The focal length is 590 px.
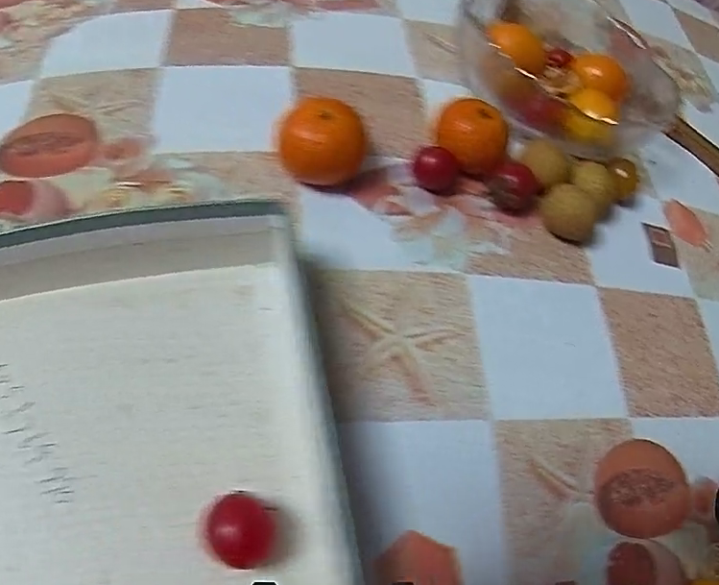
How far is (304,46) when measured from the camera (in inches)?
11.99

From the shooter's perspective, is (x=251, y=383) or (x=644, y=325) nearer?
(x=251, y=383)

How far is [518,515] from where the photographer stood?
0.644 ft

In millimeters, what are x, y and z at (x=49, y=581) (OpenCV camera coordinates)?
(-98, 85, 151)

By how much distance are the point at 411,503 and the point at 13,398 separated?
0.474 feet

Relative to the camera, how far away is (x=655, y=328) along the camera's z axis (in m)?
0.255

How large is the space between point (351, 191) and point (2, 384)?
16.0cm

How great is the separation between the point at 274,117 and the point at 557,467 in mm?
197

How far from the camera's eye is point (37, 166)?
0.236 metres

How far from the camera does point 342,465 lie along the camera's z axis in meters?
0.194

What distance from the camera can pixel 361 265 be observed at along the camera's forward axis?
23.7 centimetres

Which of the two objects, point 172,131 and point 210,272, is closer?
point 210,272

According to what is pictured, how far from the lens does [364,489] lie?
0.626 feet

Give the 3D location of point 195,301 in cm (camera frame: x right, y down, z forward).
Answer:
(-6.0, 0.2, 21.2)

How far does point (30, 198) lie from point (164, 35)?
0.126 metres

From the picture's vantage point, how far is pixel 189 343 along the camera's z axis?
0.203m

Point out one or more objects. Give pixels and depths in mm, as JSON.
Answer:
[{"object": "tray", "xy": [40, 407], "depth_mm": 179}]

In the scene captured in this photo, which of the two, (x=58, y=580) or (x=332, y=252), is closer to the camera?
(x=58, y=580)
